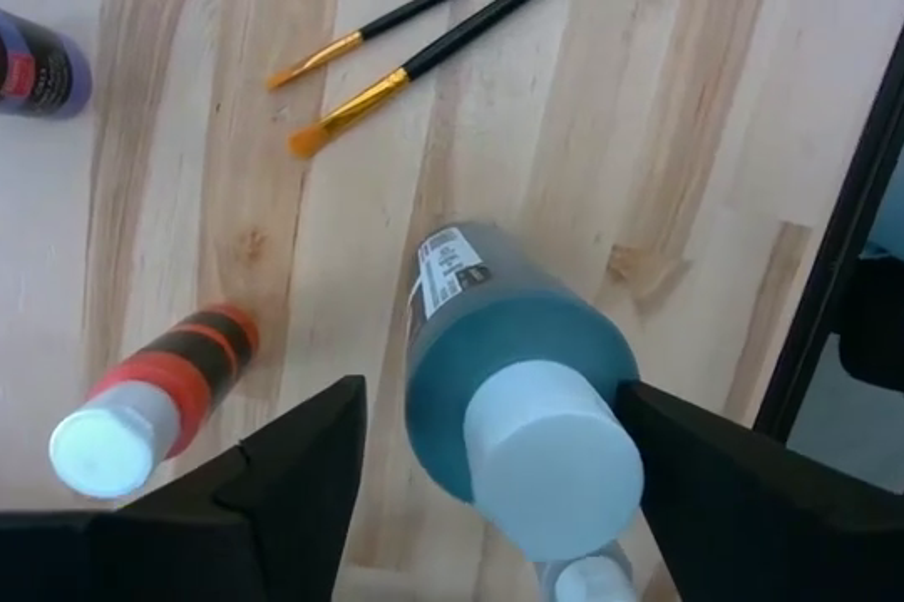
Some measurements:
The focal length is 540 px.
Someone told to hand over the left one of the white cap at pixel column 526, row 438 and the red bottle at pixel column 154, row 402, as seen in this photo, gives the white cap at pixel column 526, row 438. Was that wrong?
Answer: Yes.
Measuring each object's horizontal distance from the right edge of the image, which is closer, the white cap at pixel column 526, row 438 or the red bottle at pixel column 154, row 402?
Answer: The white cap.
